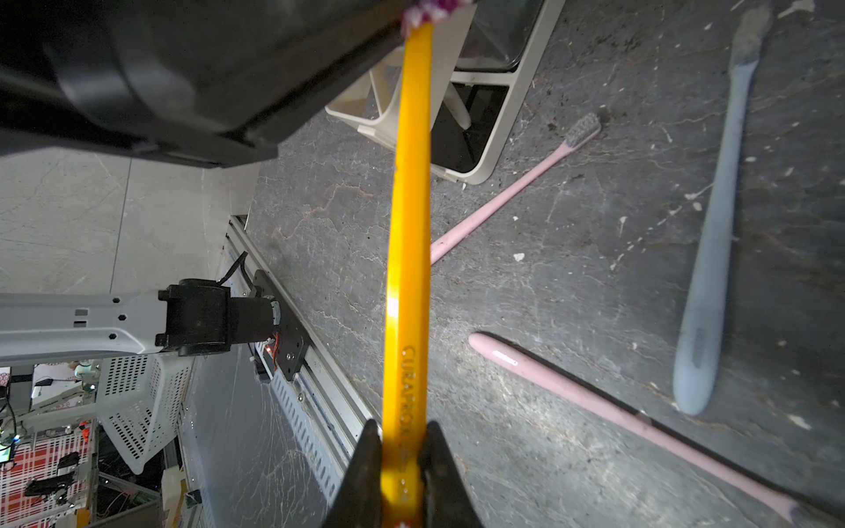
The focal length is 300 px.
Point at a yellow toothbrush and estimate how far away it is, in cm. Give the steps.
Location: (409, 268)
Edges: (387, 275), (429, 276)
Apparent size = √((429 - 387)² + (276 - 275)²) = 42 px
Physical size ≈ 1.0 cm
Depth = focal length · physical size / apparent size = 300 · 1.0 / 42 = 7.1 cm
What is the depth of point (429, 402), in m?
0.261
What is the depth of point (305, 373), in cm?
40.0
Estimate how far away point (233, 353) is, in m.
0.566
